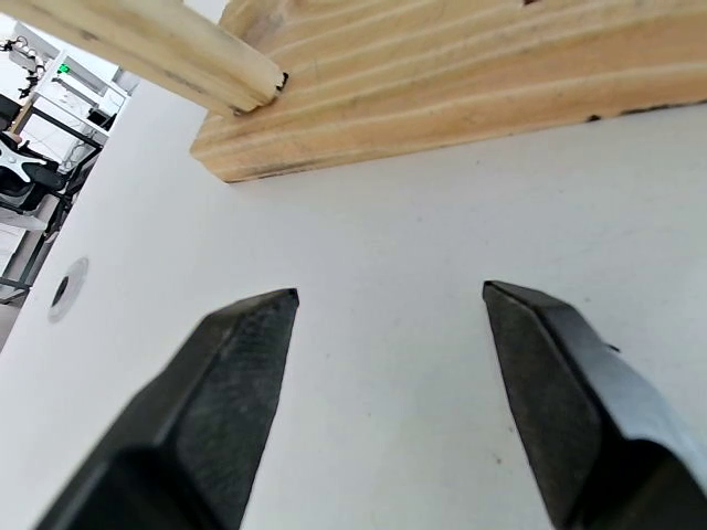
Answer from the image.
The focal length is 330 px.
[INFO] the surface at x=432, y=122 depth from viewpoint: 4.9 in.
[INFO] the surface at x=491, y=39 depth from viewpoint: 4.3 in.
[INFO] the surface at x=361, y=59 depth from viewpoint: 5.7 in.
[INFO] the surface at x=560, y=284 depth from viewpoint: 3.8 in.
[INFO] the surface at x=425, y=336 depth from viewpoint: 4.3 in.
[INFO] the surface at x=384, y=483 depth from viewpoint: 3.8 in.
